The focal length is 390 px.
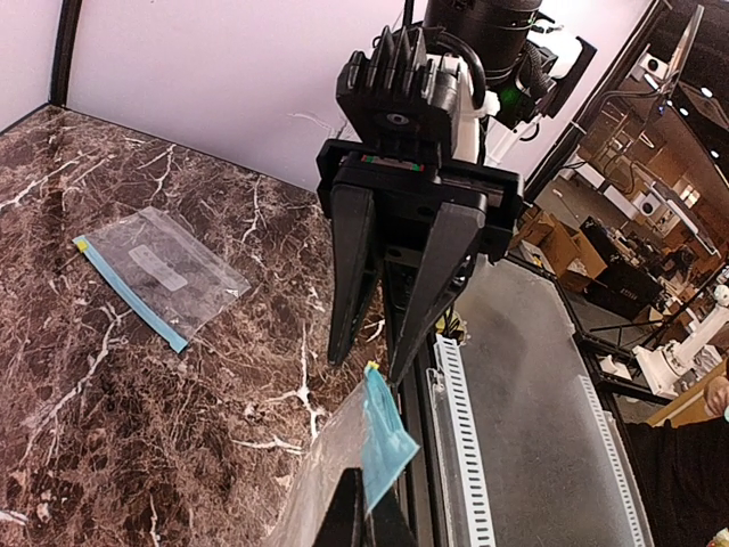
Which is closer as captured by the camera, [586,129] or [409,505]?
[409,505]

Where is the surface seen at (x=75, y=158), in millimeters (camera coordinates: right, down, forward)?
(-439, -183, 489)

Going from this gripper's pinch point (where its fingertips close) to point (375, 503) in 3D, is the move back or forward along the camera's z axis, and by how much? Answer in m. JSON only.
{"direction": "back", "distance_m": 0.020}

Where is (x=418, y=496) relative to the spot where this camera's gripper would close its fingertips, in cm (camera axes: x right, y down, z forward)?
(6.7, 18.4, 28.1)

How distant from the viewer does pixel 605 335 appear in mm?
2705

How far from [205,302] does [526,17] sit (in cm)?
40.0

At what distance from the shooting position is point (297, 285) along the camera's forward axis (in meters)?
0.525

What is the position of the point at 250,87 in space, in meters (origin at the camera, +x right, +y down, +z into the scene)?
(-0.191, -0.343, 0.641)

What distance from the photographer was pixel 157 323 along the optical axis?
1.252 ft

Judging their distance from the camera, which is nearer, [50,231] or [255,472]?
[255,472]

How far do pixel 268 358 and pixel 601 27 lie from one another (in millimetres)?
803

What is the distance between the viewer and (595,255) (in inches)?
119.07

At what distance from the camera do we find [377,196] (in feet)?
0.588

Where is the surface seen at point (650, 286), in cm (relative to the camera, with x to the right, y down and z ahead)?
(290.1, 10.9, 306.7)

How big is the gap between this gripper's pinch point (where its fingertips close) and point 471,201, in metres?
0.125

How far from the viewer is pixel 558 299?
35.53 inches

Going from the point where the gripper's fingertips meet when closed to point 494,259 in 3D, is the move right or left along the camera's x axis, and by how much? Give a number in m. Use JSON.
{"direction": "right", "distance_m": 0.076}

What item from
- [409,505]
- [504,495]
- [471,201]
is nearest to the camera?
[471,201]

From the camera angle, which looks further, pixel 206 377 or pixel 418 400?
pixel 418 400

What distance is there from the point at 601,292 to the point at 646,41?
3.150 meters

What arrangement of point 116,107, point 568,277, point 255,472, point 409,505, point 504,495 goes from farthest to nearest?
1. point 568,277
2. point 116,107
3. point 504,495
4. point 409,505
5. point 255,472

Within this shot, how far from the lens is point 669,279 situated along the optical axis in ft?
11.416

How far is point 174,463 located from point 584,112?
86.6 centimetres

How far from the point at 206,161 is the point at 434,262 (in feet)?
1.946

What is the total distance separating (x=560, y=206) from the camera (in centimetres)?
359.1

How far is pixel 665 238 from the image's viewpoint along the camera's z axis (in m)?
3.508

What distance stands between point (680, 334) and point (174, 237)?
13.653 feet
